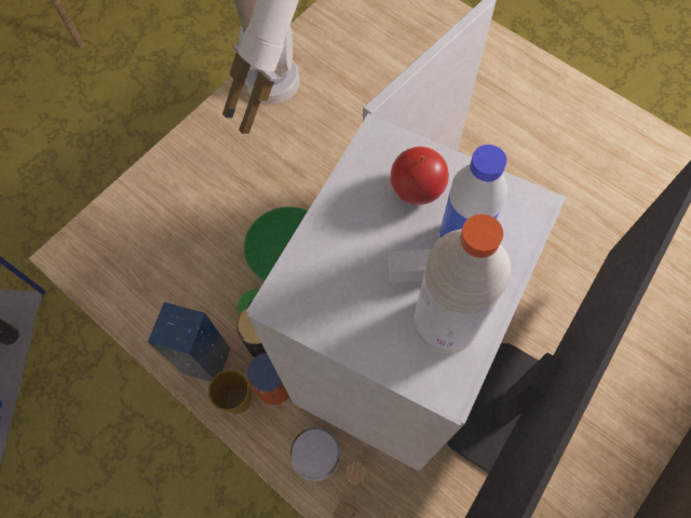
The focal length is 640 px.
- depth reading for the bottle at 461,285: 50.5 centimetres
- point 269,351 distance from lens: 79.8 centimetres
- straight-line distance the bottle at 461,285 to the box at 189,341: 58.0 centimetres
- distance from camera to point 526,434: 84.0 centimetres
